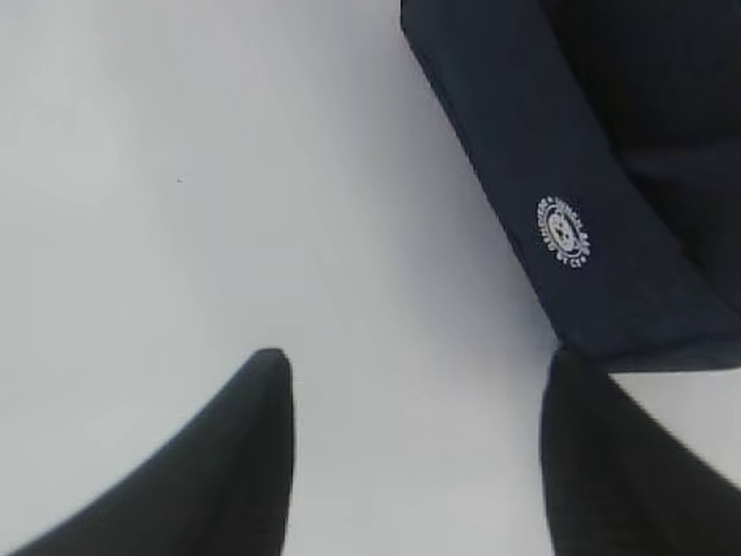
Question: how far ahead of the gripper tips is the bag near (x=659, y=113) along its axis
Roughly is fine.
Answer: 15 cm.

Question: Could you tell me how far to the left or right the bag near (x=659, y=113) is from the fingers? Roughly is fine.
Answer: Right: 8 cm.

